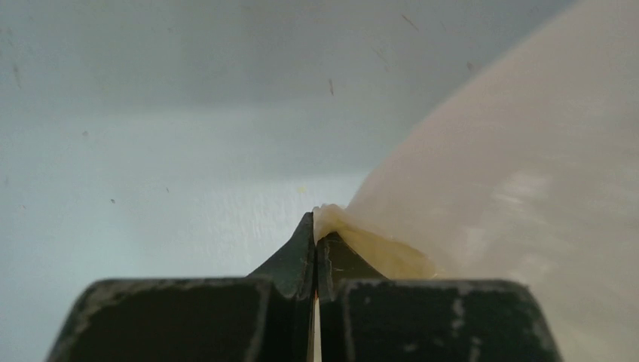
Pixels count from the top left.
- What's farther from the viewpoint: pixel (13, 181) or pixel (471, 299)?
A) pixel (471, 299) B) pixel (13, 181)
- B)
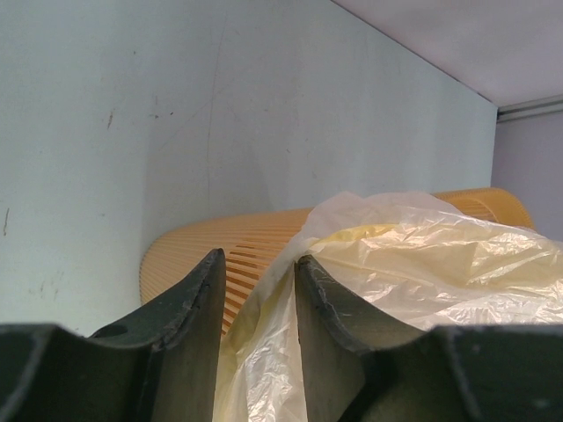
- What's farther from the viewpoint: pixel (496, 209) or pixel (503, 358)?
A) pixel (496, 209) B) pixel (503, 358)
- A)
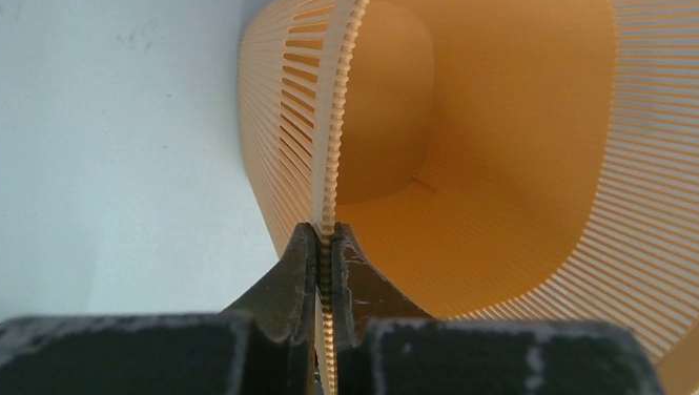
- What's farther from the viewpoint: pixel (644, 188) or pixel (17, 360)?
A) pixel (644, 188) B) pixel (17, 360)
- A)
